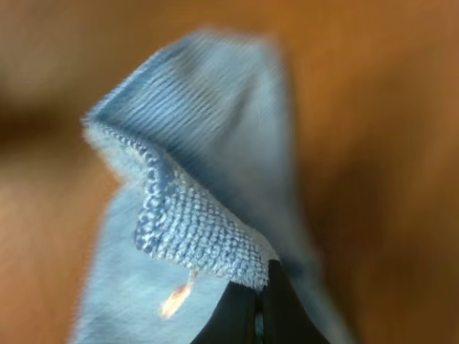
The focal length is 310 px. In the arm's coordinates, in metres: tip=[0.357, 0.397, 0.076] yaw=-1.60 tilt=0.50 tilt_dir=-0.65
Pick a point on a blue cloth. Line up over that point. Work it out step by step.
Blue cloth: pixel (210, 162)
Going straight down, the gripper lands at: (209, 228)
Offset right in the image ≈ 0.001 m
Offset up in the image ≈ 0.036 m
Image right, in the arm's axes = (cos(yaw), sin(yaw)) = (cos(-1.60), sin(-1.60)) = (-0.029, -1.000)
Image up, in the arm's axes = (-sin(yaw), cos(yaw)) = (1.000, -0.029)
Move = offset right × image right + offset up × image up = 0.001 × (-0.029, -1.000) + 0.036 × (1.000, -0.029) = (0.036, -0.002) m
Goal = tip + move = (0.357, 0.397) + (0.036, -0.002) = (0.393, 0.395) m
Distance to move = √(0.036² + (-0.002)²) = 0.036 m
Already lined up (within 0.02 m)? 0.036 ≥ 0.02, so no
